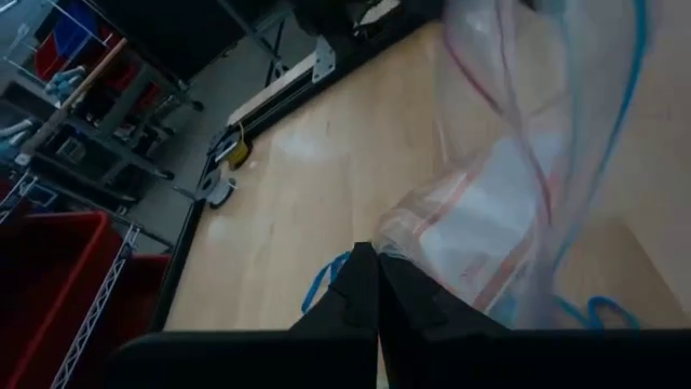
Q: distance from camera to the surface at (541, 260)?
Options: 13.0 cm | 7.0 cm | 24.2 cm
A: 24.2 cm
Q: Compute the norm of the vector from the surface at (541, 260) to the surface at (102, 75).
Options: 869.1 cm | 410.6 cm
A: 410.6 cm
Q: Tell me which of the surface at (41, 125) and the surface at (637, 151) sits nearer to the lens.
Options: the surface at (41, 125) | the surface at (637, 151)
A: the surface at (637, 151)
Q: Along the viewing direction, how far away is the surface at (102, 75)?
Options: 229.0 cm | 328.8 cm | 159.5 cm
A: 328.8 cm
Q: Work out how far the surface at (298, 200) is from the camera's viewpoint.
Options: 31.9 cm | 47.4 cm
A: 47.4 cm
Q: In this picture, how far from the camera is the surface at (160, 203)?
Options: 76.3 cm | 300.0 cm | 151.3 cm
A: 300.0 cm
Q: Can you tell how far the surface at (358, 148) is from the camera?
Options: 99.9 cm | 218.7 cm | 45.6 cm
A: 45.6 cm
